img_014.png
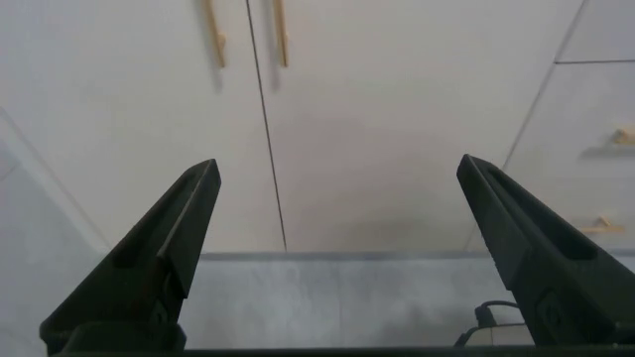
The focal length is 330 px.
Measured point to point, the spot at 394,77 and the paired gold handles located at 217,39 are 240 mm apart.
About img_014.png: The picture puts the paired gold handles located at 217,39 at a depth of 398 mm.
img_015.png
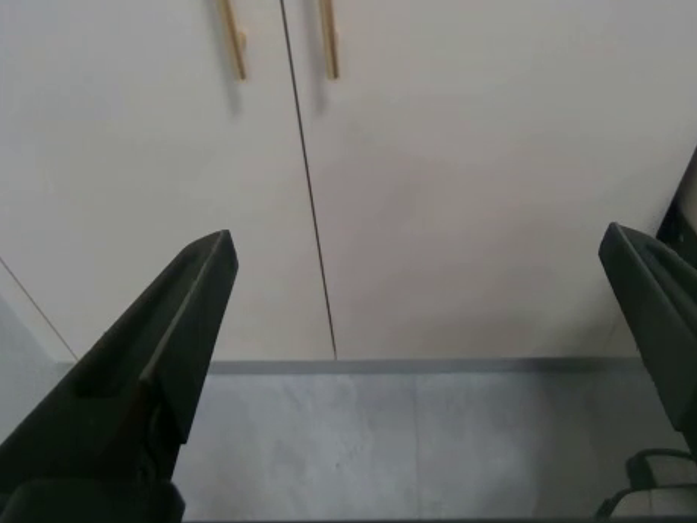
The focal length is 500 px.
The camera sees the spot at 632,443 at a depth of 757 mm.
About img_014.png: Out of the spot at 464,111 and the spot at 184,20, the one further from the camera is the spot at 464,111.
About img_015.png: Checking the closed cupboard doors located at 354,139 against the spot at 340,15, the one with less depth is the spot at 340,15.
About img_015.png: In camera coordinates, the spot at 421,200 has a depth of 557 mm.
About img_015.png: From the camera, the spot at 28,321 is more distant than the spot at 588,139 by 240 mm.
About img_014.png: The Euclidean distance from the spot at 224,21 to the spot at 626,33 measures 517 mm.
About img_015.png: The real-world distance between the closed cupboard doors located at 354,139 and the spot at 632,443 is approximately 666 mm.
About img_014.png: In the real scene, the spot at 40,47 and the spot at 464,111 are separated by 596 mm, point to point.
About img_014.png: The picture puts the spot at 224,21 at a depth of 394 mm.
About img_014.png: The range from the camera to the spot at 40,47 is 411 mm.
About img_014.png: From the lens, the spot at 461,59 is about 434 mm away.
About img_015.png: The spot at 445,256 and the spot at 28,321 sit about 598 mm from each other.
